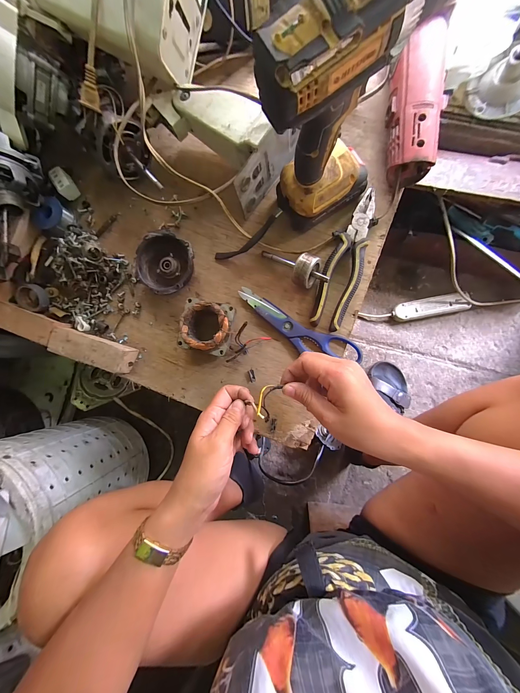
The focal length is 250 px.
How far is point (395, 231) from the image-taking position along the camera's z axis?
0.614m

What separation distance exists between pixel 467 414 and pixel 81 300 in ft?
1.898

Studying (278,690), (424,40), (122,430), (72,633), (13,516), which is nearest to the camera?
(278,690)

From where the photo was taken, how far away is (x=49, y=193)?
1.330 feet

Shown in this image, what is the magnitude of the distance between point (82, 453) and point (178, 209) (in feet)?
1.677

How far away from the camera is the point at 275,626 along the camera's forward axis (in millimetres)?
217

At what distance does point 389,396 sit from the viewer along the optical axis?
60.2 cm

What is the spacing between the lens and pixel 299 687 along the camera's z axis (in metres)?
0.173

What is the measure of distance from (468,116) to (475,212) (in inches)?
6.68

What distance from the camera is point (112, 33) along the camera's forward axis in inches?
11.67

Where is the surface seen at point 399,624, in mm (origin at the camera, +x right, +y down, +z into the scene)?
(107, 214, 188)

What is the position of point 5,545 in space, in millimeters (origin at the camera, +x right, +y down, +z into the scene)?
(-378, 296, 364)

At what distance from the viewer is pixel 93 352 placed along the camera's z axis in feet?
1.186

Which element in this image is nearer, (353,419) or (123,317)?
(353,419)

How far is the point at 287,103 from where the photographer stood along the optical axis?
18.2 centimetres

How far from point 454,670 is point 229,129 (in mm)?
544

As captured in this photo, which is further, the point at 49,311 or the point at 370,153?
the point at 49,311

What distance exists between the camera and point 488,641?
0.200 m

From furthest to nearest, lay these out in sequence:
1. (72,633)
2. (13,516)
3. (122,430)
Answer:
1. (122,430)
2. (13,516)
3. (72,633)

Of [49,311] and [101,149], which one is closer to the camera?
[101,149]

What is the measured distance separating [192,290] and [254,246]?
11.8cm

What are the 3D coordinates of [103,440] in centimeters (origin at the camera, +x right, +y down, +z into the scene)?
(-36.5, 21.8, 57.1)

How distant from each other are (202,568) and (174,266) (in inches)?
16.27
